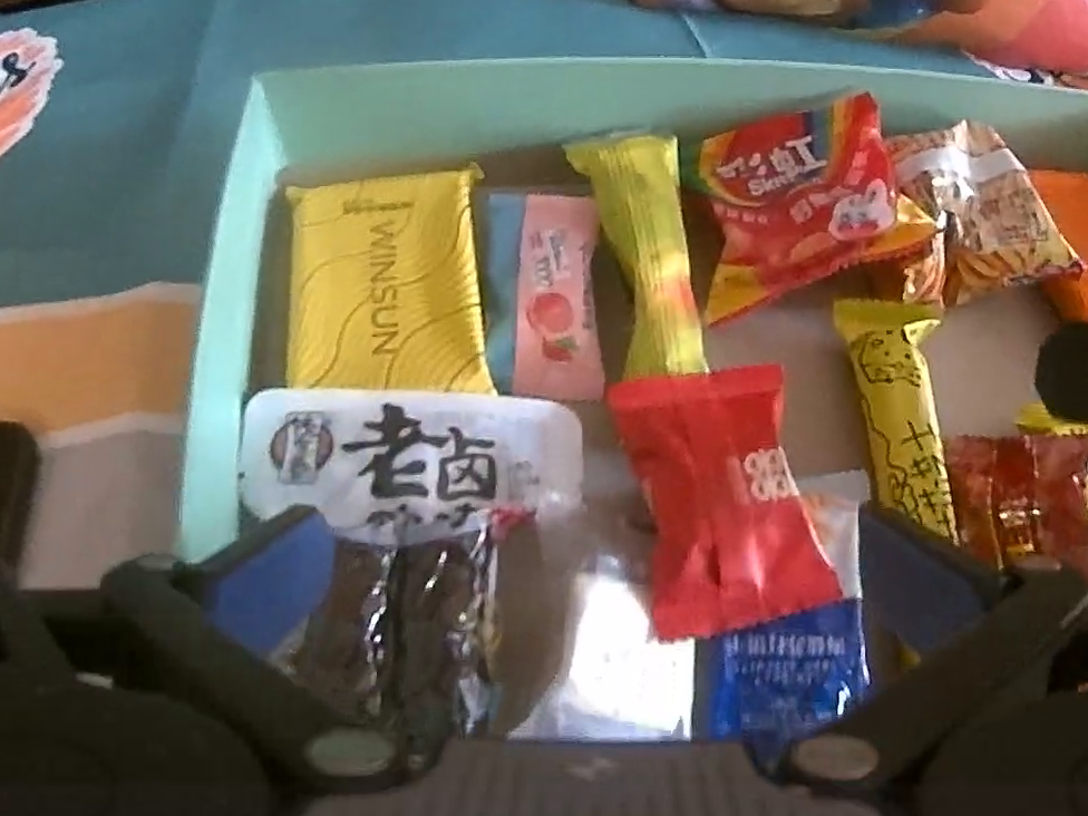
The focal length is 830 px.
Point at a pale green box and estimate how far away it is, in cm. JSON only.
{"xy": [226, 290], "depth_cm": 21.4}
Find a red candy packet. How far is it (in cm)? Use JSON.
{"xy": [722, 502], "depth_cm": 20.1}
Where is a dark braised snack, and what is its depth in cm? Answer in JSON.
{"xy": [405, 557], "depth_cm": 19.6}
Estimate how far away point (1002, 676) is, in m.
0.07
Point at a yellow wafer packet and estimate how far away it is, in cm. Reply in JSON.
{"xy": [382, 279], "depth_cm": 24.8}
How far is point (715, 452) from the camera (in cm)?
21.0
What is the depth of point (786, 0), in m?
0.38
